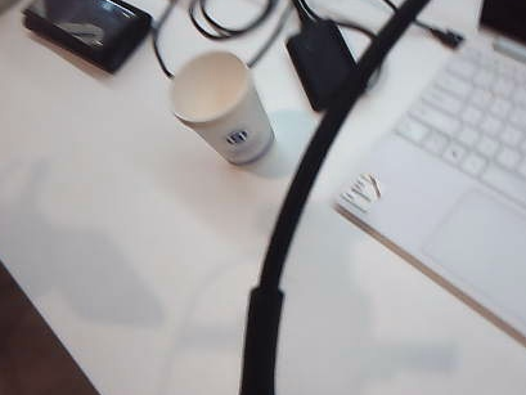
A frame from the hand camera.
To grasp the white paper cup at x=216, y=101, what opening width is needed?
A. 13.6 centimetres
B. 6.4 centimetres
B. 6.4 centimetres
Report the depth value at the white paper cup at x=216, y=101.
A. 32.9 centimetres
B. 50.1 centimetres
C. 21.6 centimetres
B. 50.1 centimetres
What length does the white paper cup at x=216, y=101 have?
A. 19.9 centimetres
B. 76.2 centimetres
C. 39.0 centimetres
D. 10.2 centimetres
D. 10.2 centimetres
